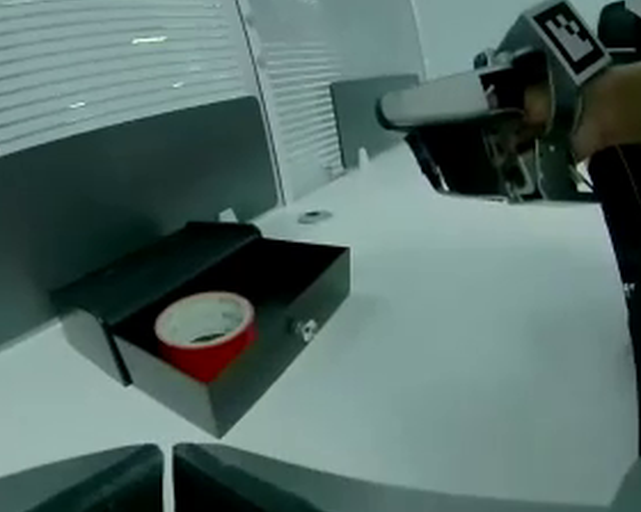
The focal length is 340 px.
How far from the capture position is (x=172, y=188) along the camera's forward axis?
0.510m

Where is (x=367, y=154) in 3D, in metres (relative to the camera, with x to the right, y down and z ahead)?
(0.149, -0.301, 1.084)

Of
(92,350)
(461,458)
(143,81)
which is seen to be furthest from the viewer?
(143,81)

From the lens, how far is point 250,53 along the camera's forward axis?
67.5 centimetres

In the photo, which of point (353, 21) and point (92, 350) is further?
point (353, 21)

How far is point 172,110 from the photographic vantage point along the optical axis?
0.493m

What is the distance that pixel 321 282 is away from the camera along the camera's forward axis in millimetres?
336

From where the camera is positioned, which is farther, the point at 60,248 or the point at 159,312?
the point at 60,248

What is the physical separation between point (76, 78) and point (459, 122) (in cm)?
48.5

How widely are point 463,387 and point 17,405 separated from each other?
400 mm

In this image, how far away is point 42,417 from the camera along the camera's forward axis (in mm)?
223

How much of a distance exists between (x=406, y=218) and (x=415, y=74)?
3.766 ft

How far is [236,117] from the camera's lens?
619 mm

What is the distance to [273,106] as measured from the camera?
734 millimetres

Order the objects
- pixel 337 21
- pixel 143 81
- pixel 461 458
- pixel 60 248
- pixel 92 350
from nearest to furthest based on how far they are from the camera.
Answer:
pixel 461 458
pixel 92 350
pixel 60 248
pixel 143 81
pixel 337 21

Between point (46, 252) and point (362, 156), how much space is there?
35.07 inches

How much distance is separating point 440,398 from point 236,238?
0.282 metres

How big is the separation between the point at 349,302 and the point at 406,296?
62 mm

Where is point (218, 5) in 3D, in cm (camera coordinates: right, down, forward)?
(-16.0, -51.3, 60.5)

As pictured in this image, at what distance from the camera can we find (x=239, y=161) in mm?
635

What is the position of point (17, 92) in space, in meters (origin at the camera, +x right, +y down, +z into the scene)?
(-0.376, -0.235, 0.313)

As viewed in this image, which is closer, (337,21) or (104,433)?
(104,433)

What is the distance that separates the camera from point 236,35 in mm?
646
